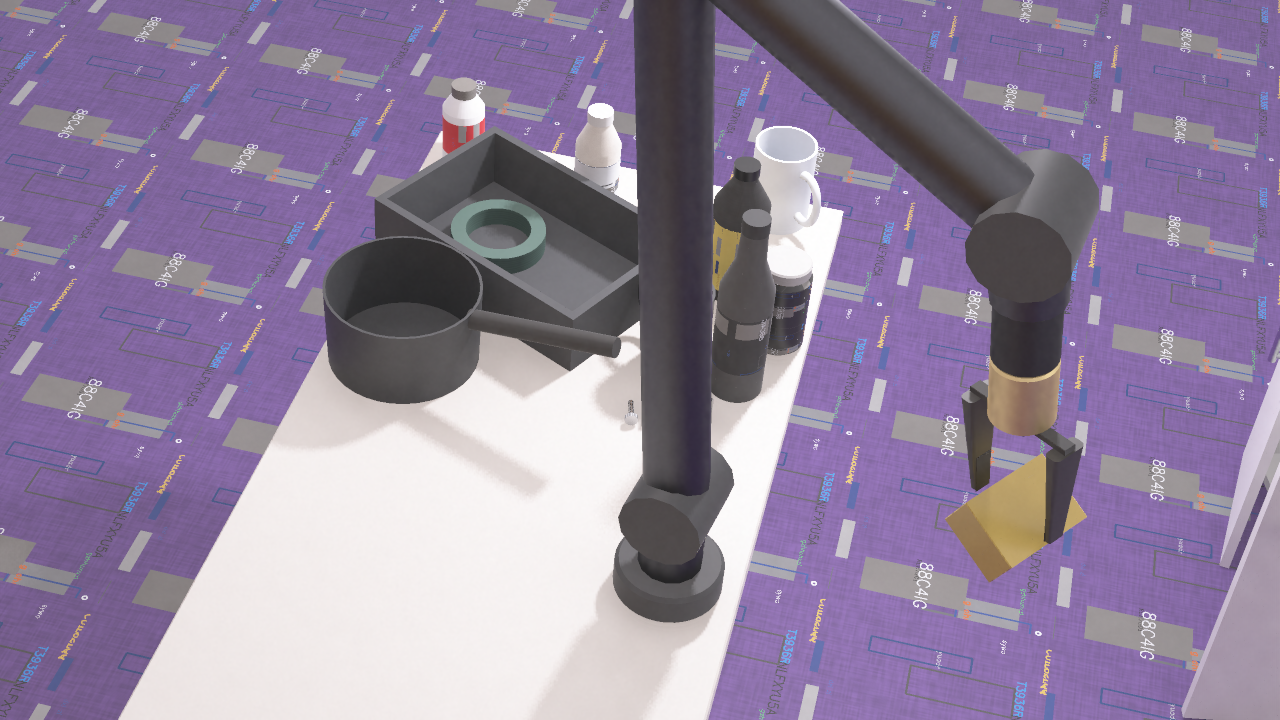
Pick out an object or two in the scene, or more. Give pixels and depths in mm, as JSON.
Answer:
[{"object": "pot", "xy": [419, 304], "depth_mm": 2255}, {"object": "jar", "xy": [789, 297], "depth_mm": 2174}]

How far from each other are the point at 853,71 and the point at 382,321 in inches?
34.61

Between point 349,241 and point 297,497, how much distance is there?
1.357 meters

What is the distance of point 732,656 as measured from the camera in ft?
8.965

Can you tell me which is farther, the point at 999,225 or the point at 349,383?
the point at 349,383

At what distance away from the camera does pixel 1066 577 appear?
2.883m

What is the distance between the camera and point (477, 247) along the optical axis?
2301mm

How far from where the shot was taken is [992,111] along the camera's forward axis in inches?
147.54

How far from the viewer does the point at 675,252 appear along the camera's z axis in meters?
1.671

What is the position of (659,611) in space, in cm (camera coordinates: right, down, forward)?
(1.9, 24.1, 192.4)

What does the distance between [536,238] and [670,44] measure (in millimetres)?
798

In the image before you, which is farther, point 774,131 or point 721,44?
point 721,44

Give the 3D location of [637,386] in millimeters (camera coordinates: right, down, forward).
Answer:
(-3, 29, 2185)

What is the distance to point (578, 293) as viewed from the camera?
2290 mm

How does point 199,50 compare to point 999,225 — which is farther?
point 199,50

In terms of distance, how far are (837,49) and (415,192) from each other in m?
0.923

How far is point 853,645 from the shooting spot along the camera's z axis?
2762 millimetres

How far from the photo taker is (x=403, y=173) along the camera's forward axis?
348.3 centimetres
